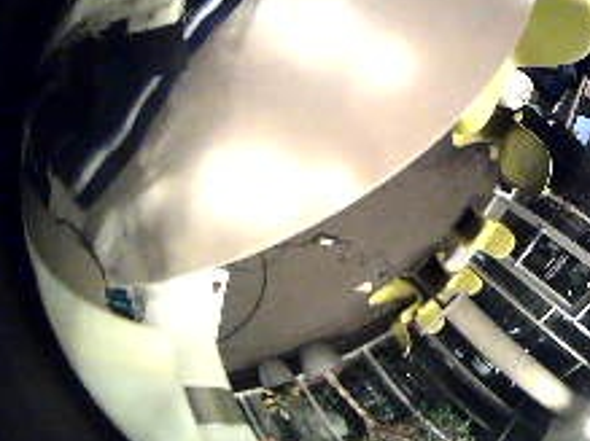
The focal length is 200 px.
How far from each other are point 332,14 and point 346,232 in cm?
140.8

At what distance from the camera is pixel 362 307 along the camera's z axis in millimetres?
2488

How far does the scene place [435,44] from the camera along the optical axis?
0.087 meters

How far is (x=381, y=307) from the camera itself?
2825mm

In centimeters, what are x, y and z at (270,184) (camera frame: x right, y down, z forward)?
(-1.6, -2.3, 13.6)

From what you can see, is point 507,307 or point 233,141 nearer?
point 233,141

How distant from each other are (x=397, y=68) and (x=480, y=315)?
3.983m

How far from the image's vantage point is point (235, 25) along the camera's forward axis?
2.85 inches

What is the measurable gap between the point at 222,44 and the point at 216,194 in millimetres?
82

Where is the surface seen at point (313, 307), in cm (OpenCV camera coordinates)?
(13.5, 85.2, 199.4)

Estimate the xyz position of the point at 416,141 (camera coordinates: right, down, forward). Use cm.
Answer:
(10.2, -6.9, 14.5)

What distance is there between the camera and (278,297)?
1.680 meters

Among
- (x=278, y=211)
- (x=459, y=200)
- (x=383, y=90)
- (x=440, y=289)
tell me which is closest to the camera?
(x=383, y=90)

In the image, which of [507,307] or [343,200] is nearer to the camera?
[343,200]

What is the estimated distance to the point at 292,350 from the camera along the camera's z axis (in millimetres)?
2617

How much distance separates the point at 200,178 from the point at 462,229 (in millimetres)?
2846

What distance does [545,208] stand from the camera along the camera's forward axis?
2265 mm

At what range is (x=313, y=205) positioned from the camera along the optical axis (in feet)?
0.520

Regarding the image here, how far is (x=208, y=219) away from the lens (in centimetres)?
13.9

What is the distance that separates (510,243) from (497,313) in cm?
478.8

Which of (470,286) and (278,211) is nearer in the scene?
(278,211)

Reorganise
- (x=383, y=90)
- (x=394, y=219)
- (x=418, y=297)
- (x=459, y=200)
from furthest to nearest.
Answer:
1. (x=418, y=297)
2. (x=459, y=200)
3. (x=394, y=219)
4. (x=383, y=90)

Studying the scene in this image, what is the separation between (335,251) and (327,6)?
1.520m
